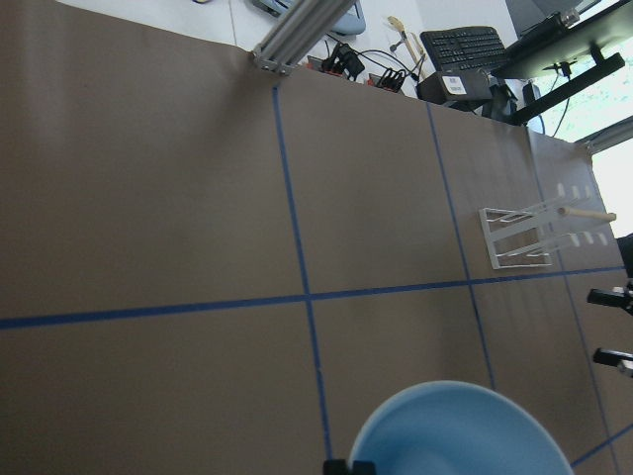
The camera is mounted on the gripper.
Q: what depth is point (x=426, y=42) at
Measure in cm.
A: approx. 125.1 cm
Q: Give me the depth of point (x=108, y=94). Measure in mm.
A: approx. 570 mm
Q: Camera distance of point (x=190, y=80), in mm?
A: approx. 649 mm
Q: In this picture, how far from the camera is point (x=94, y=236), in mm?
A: approx. 513 mm
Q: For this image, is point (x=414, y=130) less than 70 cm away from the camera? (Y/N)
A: N
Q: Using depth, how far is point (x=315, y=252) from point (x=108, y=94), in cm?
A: approx. 34.7 cm
